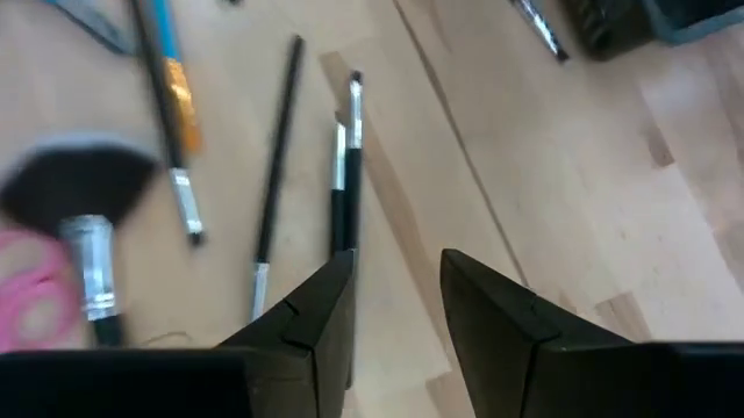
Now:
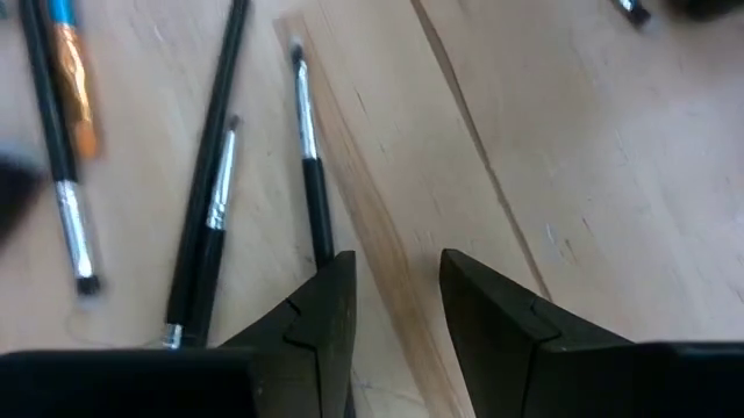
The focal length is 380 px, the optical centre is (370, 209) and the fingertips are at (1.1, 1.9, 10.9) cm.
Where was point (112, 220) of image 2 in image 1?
[210, 195]
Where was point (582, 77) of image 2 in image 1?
[527, 96]
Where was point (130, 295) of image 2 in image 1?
[226, 246]
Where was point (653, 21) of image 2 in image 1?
[571, 60]
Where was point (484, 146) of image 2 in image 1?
[464, 143]
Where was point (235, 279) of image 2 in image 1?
[300, 232]
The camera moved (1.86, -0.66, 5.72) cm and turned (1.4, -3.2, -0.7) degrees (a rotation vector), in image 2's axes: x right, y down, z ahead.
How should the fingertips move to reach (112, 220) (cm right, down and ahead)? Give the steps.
Same point in image 1: (210, 195)
Lens distortion: small
Without the rotation = (210, 195) rotated by (-1.4, 3.2, 0.7) degrees = (235, 203)
Shift in x = 235 - 112 = 123 px
Pixels from centre = 235 - 370 = -135 px
Depth = (focal length * move right - pixels from centre * move ahead) / shift = (380 * 1.86 - (-135) * 5.72) / 123 = (706.8 - (-772.2)) / 123 = 1479 / 123 = 12.0 cm
Right of the camera: about -8.3 cm
Down from the camera: about 0.3 cm
From the fingertips = (right, down, depth) - fingertips = (-8.3, 0.3, 12.0) - (1.1, 1.9, 10.9) = (-9.4, -1.6, 1.1) cm
Between the fingers? no
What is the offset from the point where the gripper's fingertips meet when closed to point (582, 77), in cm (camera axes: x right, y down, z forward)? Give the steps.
Same point in image 1: (527, 96)
Lens distortion: small
Without the rotation = (527, 96) rotated by (-1.4, 3.2, 0.7) degrees = (553, 105)
Shift in x = 553 - 582 = -29 px
Pixels from centre = 553 - 370 = 183 px
Depth = (focal length * move right - pixels from centre * move ahead) / shift = (380 * 1.86 - 183 * 5.72) / (-29) = (706.8 - 1046.76) / (-29) = -339.96 / (-29) = 11.7 cm
Right of the camera: about 6.6 cm
Down from the camera: about -4.2 cm
From the fingertips = (right, down, depth) - fingertips = (6.6, -4.2, 11.7) - (1.1, 1.9, 10.9) = (5.5, -6.1, 0.8) cm
Between the fingers? no
